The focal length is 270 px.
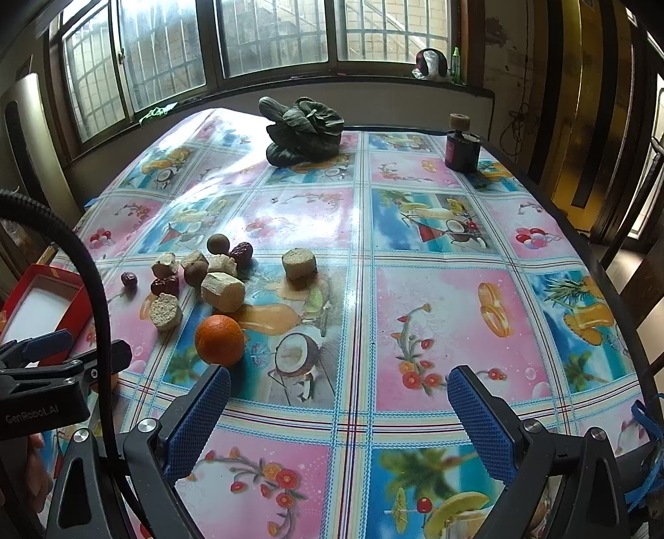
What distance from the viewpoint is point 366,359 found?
0.548ft

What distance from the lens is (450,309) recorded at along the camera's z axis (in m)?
0.190

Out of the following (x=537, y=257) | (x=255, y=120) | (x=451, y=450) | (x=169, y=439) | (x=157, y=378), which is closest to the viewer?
(x=169, y=439)

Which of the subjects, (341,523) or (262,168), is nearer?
(341,523)

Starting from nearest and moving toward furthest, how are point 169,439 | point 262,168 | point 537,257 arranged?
point 169,439, point 537,257, point 262,168

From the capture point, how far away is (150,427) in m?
0.059

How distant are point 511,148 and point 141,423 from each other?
5.262 ft

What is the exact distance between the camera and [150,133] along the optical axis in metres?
1.129

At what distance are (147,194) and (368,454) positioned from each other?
1.547 ft

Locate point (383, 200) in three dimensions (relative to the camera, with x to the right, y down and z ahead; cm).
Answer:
(6.1, -8.2, 31.1)

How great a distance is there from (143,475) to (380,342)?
0.158 meters

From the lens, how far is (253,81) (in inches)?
43.77

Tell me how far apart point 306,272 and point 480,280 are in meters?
0.150

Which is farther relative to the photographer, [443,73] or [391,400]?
[443,73]

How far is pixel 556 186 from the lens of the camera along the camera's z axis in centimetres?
88.9

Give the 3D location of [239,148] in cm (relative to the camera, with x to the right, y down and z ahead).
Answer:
(-17.8, -23.8, 46.8)

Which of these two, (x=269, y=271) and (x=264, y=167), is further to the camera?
(x=264, y=167)

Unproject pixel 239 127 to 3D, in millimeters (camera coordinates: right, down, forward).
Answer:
(-197, -309, 502)

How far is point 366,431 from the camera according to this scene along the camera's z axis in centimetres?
13.2

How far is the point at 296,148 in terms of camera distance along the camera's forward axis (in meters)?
0.420

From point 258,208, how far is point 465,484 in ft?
1.085

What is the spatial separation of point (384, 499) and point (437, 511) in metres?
0.031

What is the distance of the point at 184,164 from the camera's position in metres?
0.415
